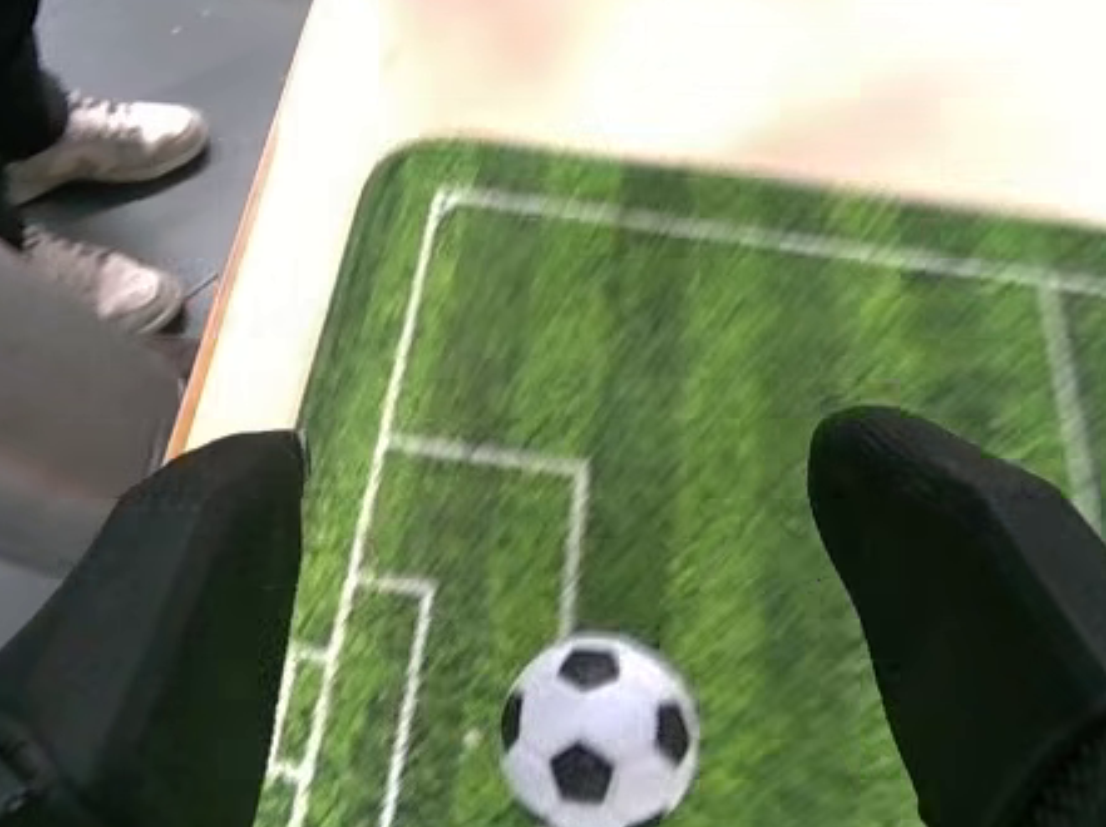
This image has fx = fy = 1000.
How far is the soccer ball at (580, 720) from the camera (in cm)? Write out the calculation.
Physical span ≈ 2.3 cm
Opposite edges: (527, 667), (671, 811)
Span in the image = √((671 − 527)² + (811 − 667)²) = 204 px
Distance from the camera = focal length × physical span ÷ span in the image = 1000 × 2.3 ÷ 204 = 11.3 cm
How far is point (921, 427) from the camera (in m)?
0.091
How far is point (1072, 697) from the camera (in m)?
0.062
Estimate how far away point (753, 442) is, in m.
0.150
